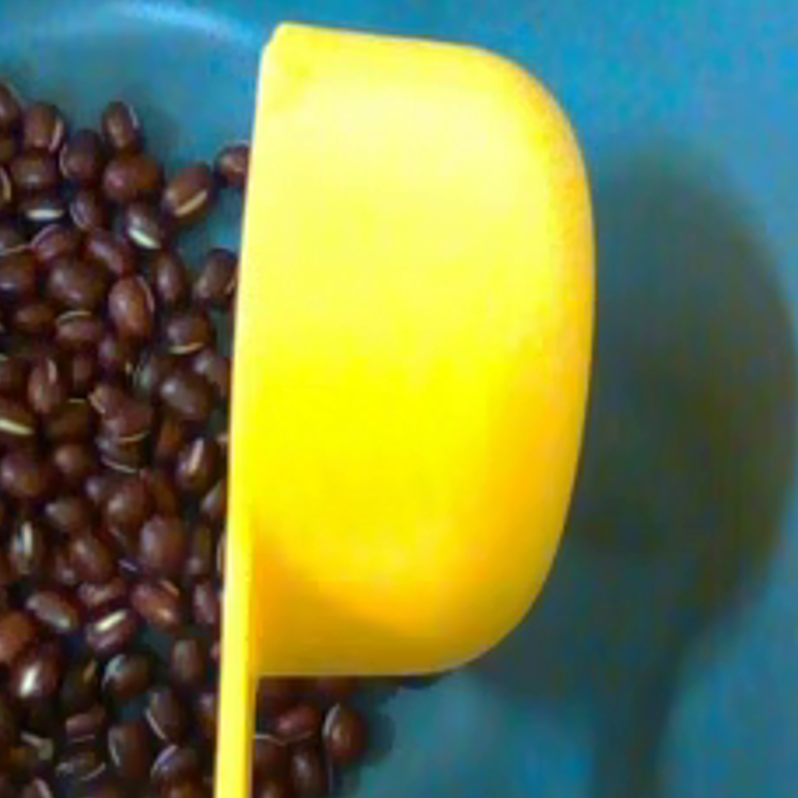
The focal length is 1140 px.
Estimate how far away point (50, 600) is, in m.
0.155
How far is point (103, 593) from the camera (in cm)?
15.5
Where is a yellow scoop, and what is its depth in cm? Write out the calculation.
Position in the image: (414, 239)
Endpoints: (234, 496), (562, 518)
Size in the image = sqrt((562 - 234)^2 + (518 - 496)^2) = 329 px
Physical size: about 3.0 cm
Distance from the camera = focal length * physical size / size in the image = 1140 * 3.0 / 329 = 10.4 cm
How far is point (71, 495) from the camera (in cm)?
15.8
